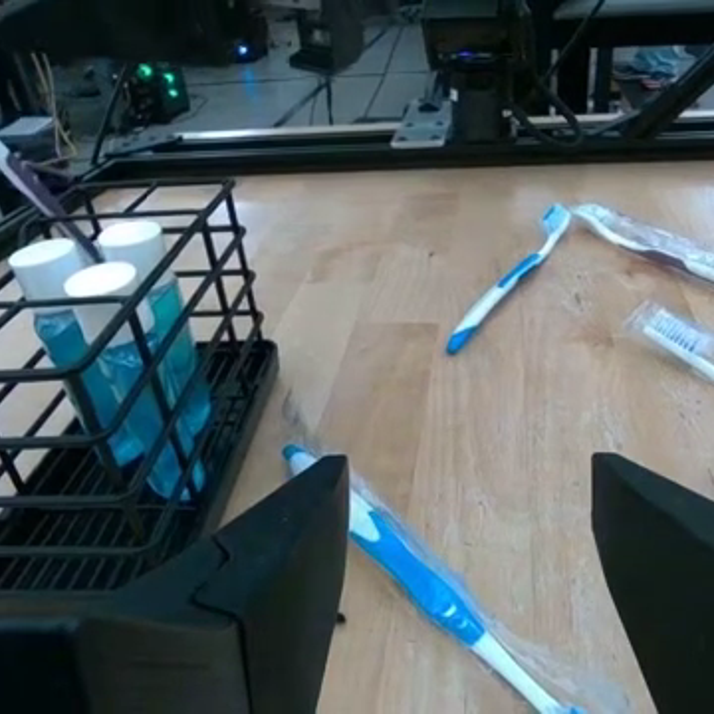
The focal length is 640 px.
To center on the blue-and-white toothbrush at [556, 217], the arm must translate right.
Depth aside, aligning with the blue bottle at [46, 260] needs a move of 13.4 centimetres to the left and 1.3 centimetres up.
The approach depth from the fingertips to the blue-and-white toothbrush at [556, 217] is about 37.3 centimetres.
